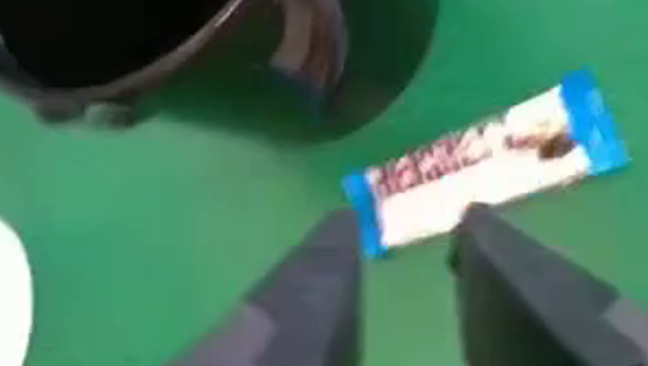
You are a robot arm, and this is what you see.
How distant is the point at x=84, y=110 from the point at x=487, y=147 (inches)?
Just about 5.3 in.
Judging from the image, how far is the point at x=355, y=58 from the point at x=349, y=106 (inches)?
About 1.1 in, straight-line.
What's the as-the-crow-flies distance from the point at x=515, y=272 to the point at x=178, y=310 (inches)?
roughly 9.2 in
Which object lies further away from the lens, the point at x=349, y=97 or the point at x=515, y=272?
The point at x=349, y=97 is deeper.
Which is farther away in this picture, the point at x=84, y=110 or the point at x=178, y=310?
That would be the point at x=178, y=310.
